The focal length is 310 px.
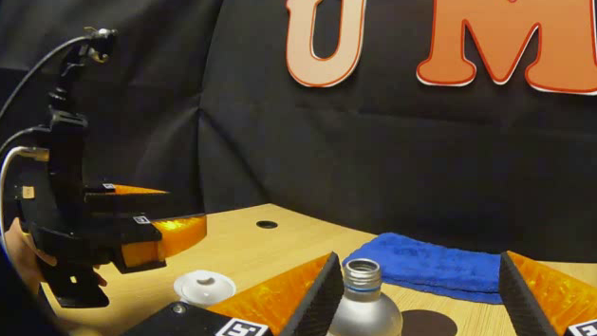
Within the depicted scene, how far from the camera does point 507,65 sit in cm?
38.8

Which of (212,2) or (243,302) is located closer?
(243,302)

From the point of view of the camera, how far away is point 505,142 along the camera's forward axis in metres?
0.427

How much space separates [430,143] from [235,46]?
29.29 inches

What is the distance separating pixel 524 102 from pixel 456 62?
0.149 metres

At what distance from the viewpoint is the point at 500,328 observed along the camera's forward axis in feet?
0.984

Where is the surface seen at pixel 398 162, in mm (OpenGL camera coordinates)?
(197, 10, -583)

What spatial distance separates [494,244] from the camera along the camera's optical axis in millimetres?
486

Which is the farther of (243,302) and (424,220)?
(424,220)

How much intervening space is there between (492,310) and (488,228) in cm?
20.2

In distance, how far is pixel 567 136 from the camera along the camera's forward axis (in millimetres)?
346

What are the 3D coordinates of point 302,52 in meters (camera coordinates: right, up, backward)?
(-0.006, 0.321, -0.724)

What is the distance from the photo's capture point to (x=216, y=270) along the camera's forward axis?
0.514 metres

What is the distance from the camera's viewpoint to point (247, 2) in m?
0.910

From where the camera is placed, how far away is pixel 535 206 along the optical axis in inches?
16.35

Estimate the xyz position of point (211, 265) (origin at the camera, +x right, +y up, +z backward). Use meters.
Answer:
(-0.178, -0.202, -0.534)

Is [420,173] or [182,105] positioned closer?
[420,173]

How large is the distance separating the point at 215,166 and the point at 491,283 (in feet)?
2.953

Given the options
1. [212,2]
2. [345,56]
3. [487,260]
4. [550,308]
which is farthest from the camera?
[212,2]

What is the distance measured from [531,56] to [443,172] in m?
0.293

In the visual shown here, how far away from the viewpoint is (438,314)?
370mm

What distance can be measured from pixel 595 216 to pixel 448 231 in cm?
29.2

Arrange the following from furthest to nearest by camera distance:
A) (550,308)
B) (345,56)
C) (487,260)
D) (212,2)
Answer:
(212,2)
(345,56)
(487,260)
(550,308)
